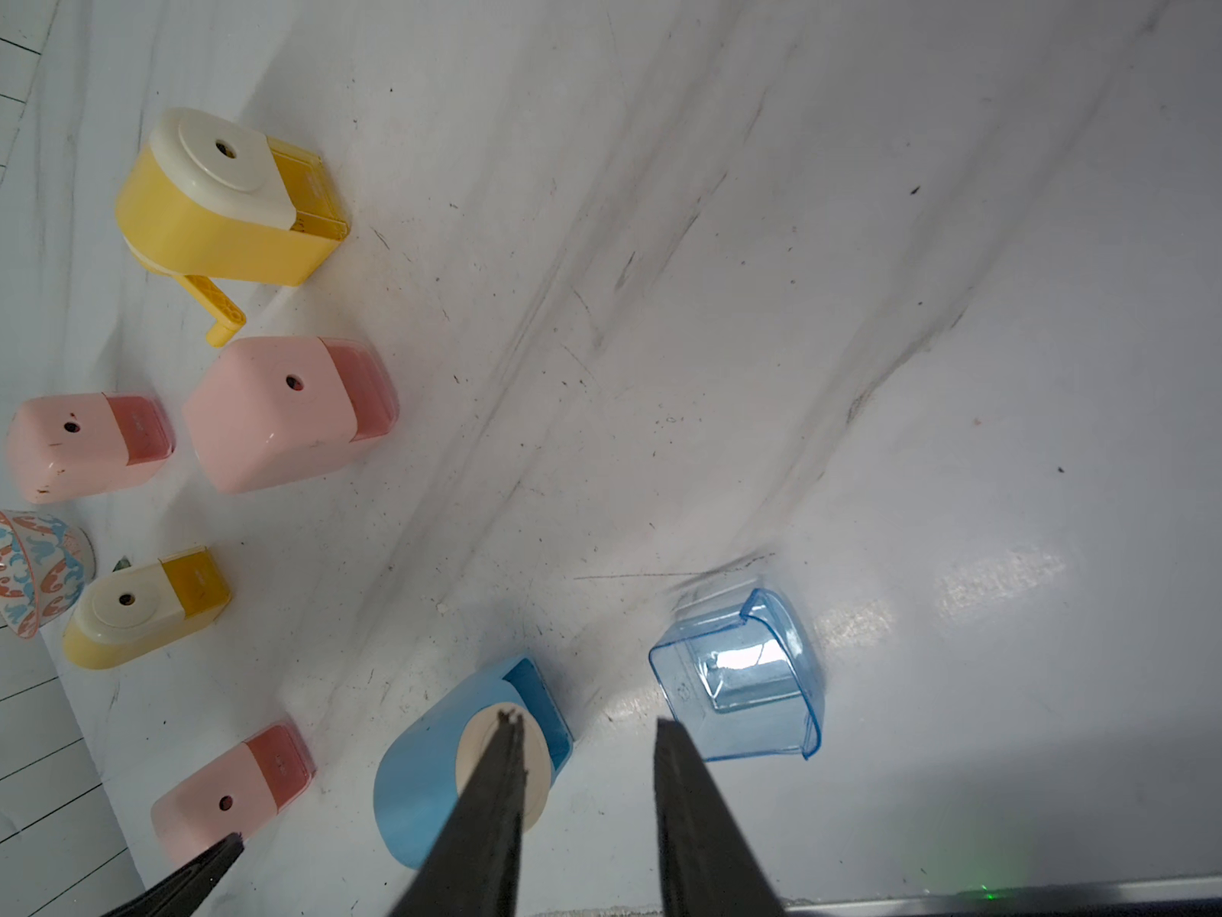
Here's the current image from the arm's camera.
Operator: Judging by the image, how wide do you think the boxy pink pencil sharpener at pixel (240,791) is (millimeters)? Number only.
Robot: 55
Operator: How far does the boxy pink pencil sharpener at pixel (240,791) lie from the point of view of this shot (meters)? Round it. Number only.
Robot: 0.36
